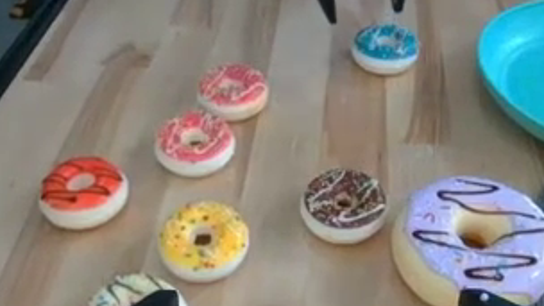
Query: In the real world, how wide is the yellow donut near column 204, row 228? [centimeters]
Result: I'd put it at 5cm.
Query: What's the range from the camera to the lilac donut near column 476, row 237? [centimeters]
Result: About 31cm.
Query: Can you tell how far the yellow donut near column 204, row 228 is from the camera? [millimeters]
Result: The camera is 314mm from the yellow donut near column 204, row 228.
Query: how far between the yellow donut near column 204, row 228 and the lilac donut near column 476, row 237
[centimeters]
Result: Somewhere around 14cm.
